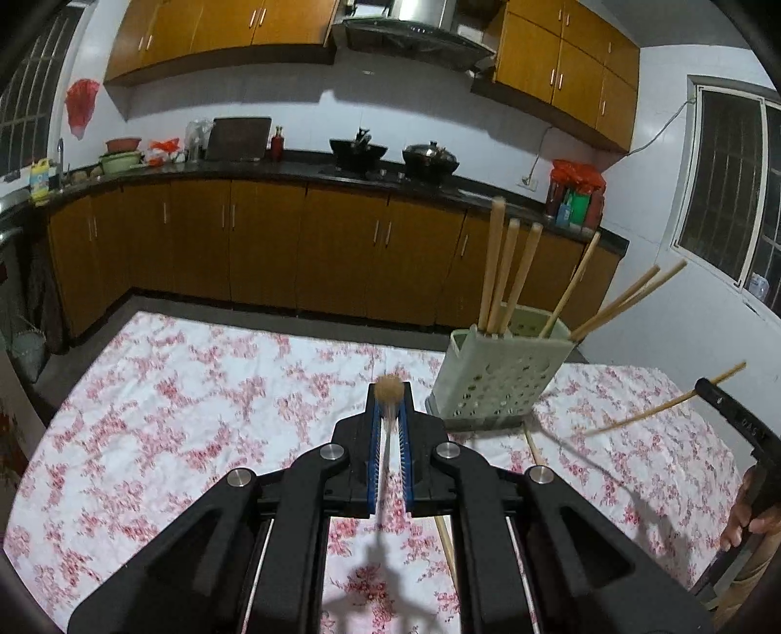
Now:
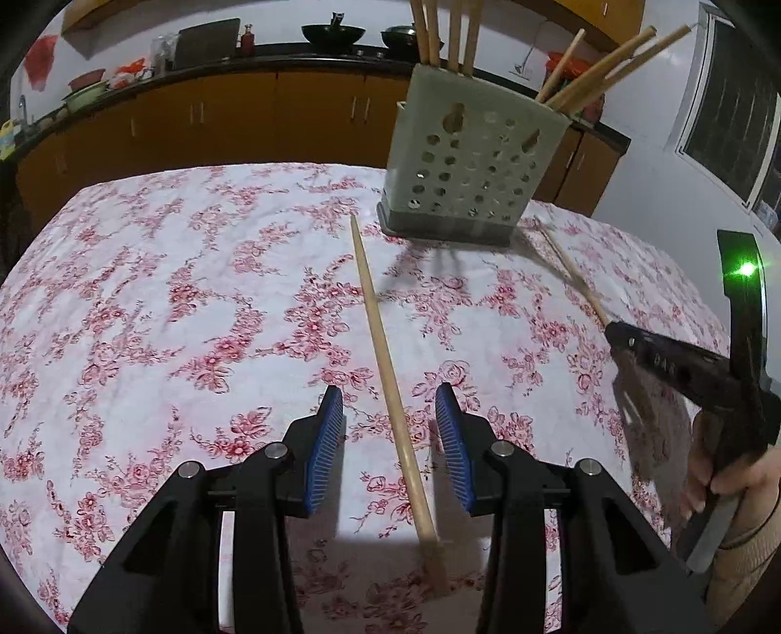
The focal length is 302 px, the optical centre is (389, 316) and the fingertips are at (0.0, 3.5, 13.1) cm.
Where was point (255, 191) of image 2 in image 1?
[326, 380]
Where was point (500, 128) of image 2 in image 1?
[524, 363]
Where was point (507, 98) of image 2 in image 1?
[530, 346]
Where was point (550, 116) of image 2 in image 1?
[561, 346]
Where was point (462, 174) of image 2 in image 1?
[493, 394]
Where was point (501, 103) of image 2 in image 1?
[526, 350]
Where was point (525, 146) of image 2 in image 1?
[539, 370]
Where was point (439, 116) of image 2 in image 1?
[484, 364]
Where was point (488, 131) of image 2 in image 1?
[515, 367]
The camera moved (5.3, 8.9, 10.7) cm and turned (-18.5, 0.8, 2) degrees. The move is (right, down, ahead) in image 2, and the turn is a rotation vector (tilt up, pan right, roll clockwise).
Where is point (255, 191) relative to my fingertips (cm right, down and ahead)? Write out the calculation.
In image 1: (326, 380)
Lens distortion: too large to triangulate
Estimated depth ≈ 26.6 cm
Right of the camera ≈ -13.7 cm
Down from the camera ≈ -12.7 cm
From the fingertips = (right, down, depth) - fingertips = (-13.7, -12.7, 26.6) - (0.0, 3.5, 13.1) = (-13.7, -16.2, 13.5) cm
Between the fingers? no
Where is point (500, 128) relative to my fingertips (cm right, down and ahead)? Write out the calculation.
In image 1: (524, 363)
Lens distortion: too large to triangulate
Estimated depth ≈ 18.1 cm
Right of the camera ≈ 8.2 cm
Down from the camera ≈ -13.9 cm
From the fingertips = (right, down, depth) - fingertips = (8.2, -13.9, 18.1) - (0.0, 3.5, 13.1) = (8.2, -17.4, 5.0) cm
Between the fingers? no
